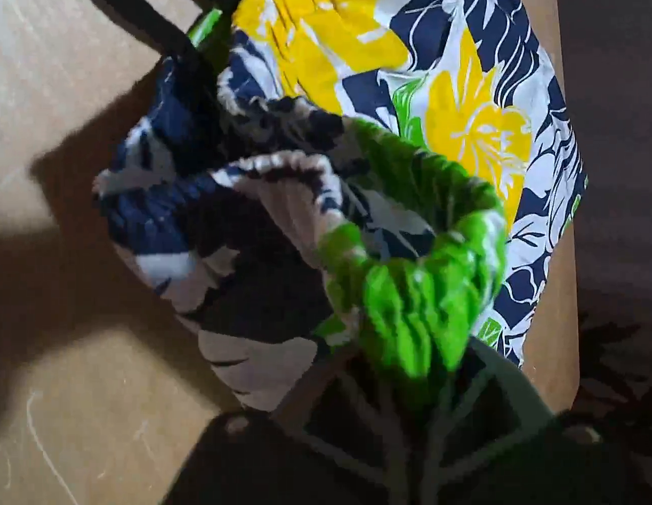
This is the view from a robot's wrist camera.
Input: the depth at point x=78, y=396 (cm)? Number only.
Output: 16.3
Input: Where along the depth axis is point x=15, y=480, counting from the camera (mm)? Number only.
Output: 152
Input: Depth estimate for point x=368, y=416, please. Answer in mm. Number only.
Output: 87
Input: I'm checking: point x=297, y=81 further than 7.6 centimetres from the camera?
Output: Yep.
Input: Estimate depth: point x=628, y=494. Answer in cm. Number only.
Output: 5.9
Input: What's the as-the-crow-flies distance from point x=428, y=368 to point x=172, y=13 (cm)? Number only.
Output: 13.2
